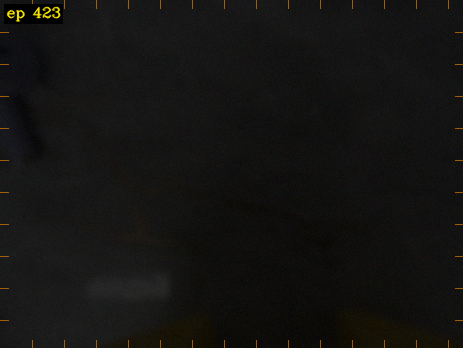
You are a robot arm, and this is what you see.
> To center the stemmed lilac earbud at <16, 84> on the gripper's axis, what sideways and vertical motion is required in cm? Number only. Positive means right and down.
[-6.1, -6.4]
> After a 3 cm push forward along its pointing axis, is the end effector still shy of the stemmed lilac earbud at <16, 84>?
no
